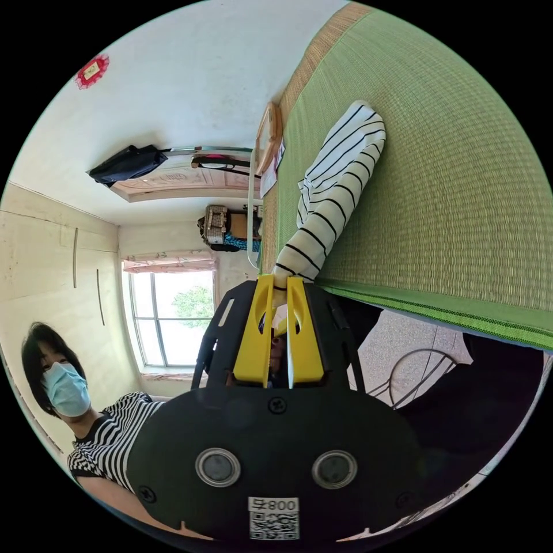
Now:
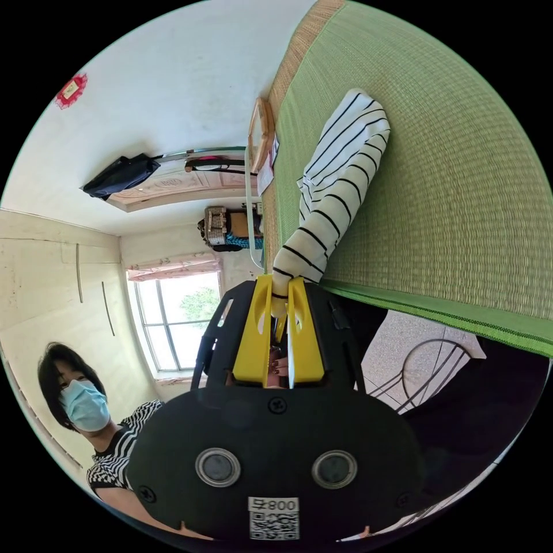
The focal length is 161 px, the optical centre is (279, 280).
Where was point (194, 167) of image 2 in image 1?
[201, 164]
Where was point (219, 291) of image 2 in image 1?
[212, 291]
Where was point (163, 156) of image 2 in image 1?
[171, 150]
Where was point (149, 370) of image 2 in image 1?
[136, 364]
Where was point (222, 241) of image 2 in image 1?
[220, 240]
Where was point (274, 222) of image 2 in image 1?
[273, 223]
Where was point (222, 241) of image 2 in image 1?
[220, 241]
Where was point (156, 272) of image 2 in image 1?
[152, 266]
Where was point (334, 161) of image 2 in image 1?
[333, 166]
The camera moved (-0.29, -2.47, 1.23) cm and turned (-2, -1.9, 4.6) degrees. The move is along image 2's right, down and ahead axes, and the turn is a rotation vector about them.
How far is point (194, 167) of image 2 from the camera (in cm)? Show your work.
Match in image 1: (201, 164)
Lens distortion: too large to triangulate
Estimated depth ~ 102.1 cm
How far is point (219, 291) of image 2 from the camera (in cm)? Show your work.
Match in image 1: (212, 291)
Lens distortion: small
Without the rotation = (212, 291) rotated by (2, 1.9, -4.6) degrees = (219, 290)
Disparity in y = 290 - 291 = -1 px, too small to triangulate
Estimated depth ~ 302.4 cm
